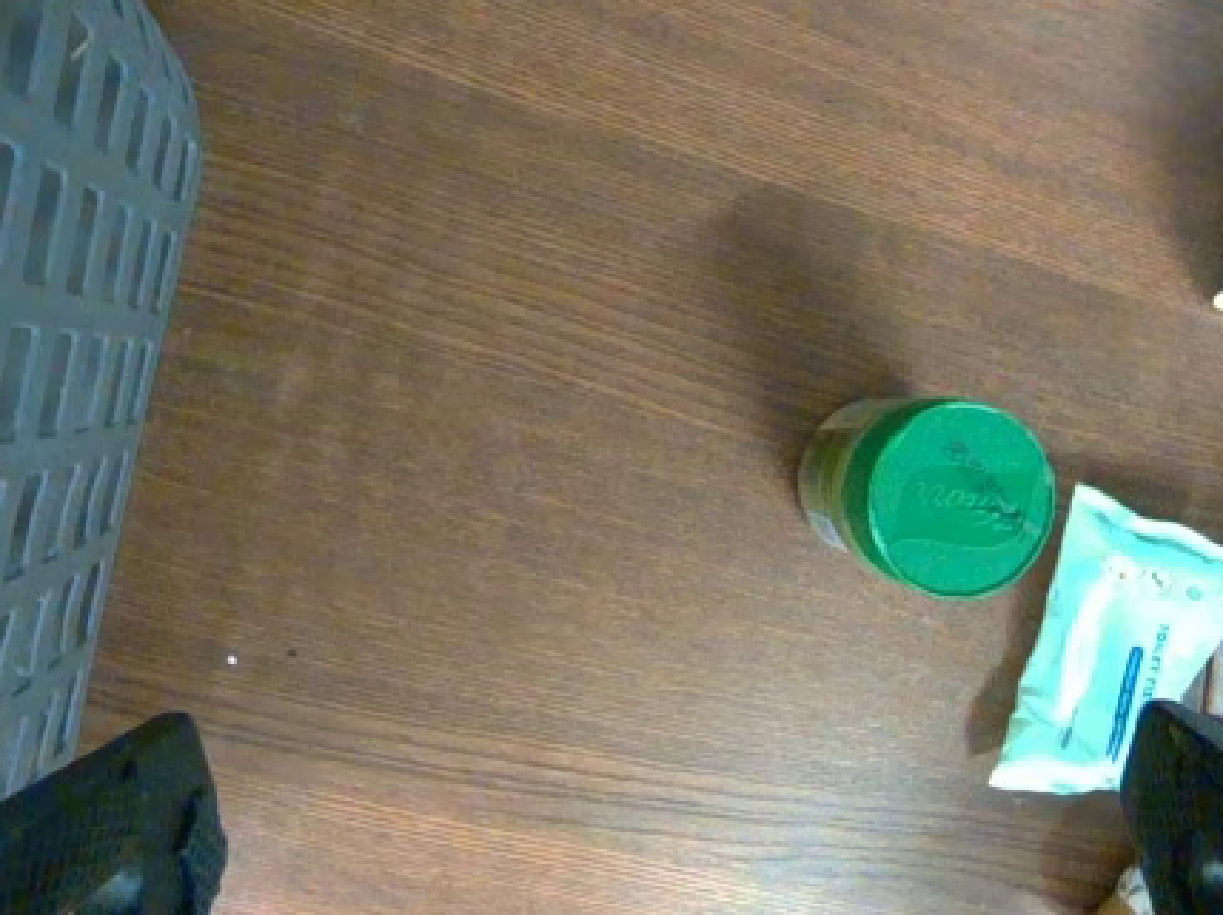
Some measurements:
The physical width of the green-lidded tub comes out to 62 mm.
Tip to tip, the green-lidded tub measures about 91 mm.
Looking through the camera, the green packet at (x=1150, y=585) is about 375 mm away.
